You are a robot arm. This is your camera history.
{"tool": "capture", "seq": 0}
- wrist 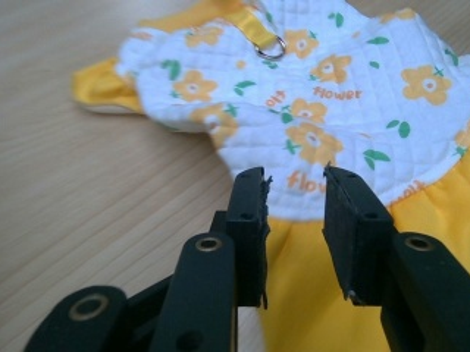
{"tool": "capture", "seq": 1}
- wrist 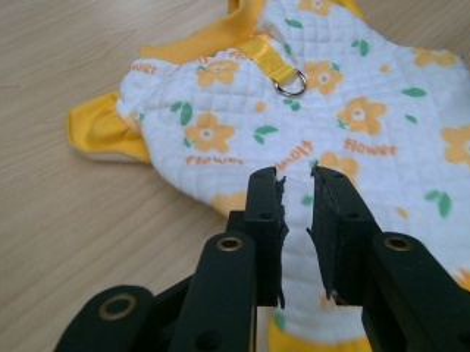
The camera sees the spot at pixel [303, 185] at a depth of 16.4 centimetres.
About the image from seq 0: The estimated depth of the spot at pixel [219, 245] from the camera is 7.1 centimetres.
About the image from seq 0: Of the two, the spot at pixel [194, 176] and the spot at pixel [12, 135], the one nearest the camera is the spot at pixel [194, 176].
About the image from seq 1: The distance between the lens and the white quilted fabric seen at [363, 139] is 17.9 centimetres.
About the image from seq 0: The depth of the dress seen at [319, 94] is 19.7 centimetres.
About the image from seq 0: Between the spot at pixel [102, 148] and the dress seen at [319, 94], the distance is 14.1 centimetres.
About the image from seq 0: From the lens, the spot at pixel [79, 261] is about 16.6 centimetres away.
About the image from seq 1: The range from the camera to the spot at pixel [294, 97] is 20.5 centimetres.
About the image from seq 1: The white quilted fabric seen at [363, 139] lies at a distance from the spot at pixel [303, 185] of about 4.9 centimetres.
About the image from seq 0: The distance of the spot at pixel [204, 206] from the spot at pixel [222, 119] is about 4.9 centimetres.
